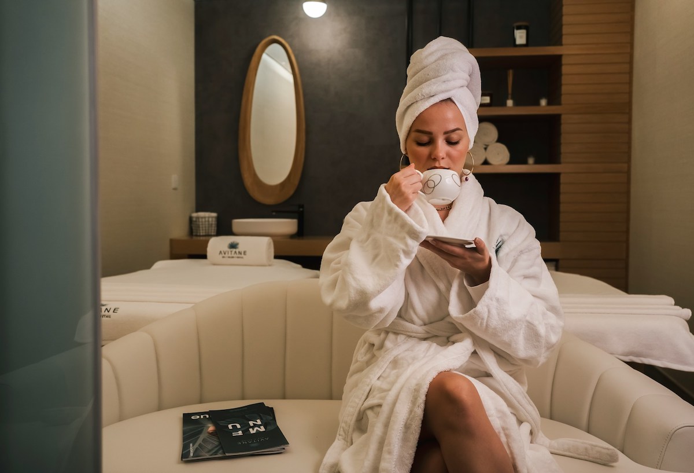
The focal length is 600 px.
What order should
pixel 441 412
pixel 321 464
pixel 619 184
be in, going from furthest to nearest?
pixel 619 184 → pixel 321 464 → pixel 441 412

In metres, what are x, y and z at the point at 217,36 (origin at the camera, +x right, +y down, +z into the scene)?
(-1.01, -1.56, 4.68)

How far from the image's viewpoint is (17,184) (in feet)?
0.88

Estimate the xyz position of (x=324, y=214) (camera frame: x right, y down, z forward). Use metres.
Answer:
(-0.18, -0.17, 4.61)

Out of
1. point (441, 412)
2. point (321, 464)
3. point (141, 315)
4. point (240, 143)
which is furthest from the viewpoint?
point (240, 143)

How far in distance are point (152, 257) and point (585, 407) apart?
10.9 feet

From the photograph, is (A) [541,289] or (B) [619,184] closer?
(A) [541,289]

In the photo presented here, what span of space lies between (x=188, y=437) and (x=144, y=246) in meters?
2.87

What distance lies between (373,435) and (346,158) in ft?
11.6

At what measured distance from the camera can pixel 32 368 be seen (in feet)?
0.90

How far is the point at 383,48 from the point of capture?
446 centimetres

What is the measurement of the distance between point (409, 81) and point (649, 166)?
8.58 ft

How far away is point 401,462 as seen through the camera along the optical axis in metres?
1.10

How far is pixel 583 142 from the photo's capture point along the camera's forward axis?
12.9 ft

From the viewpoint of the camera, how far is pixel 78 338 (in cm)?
28

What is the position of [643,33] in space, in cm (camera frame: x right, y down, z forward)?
(178, -122, 361)

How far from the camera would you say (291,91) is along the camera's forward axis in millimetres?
4516

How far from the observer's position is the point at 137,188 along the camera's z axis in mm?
3920

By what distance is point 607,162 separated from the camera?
3.90 m

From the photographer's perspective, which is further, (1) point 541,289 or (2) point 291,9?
(2) point 291,9

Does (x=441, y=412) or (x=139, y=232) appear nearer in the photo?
(x=441, y=412)

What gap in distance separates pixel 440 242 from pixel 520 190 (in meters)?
3.36

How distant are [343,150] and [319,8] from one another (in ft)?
3.33
